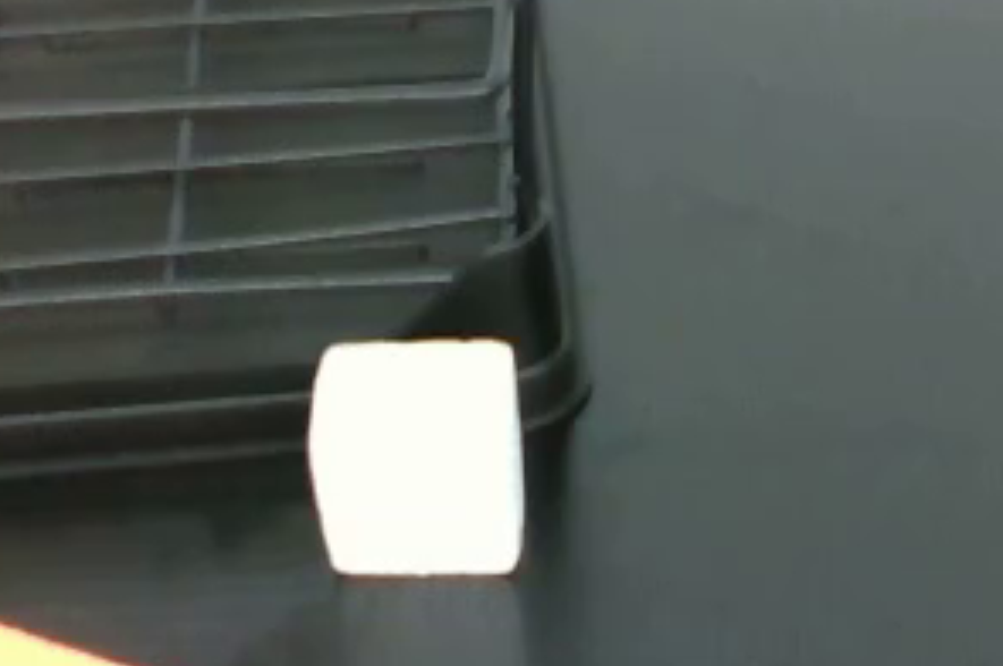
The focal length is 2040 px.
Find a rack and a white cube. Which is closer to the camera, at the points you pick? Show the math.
Rack: pixel (96, 83), depth ~ 42.0 cm
White cube: pixel (413, 416), depth ~ 32.0 cm
Comparison: 32.0 < 42.0
Answer: white cube
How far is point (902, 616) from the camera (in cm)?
32.7
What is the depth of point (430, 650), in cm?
31.8
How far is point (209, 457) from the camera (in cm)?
34.8
